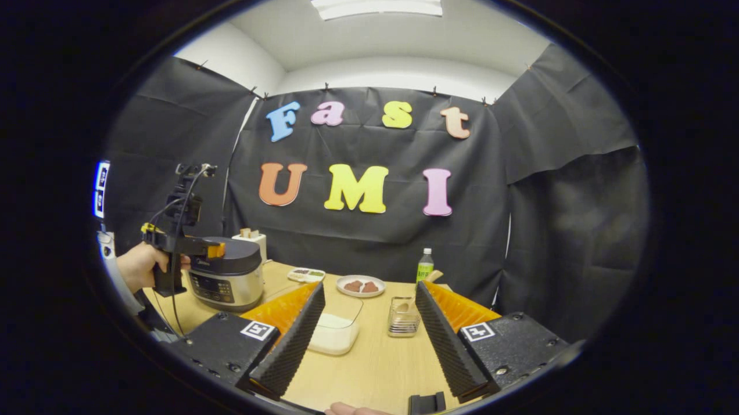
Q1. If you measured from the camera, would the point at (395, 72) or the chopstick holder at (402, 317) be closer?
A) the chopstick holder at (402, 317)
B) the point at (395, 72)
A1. A

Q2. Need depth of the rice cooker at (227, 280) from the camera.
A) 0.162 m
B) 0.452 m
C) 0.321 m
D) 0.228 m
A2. C

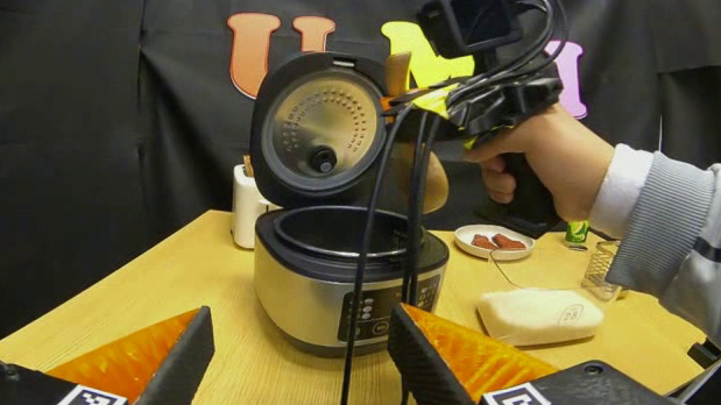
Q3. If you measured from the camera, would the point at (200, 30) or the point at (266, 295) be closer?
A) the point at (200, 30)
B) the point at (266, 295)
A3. B

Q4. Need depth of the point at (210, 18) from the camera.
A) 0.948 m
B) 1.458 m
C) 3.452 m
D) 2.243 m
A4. A

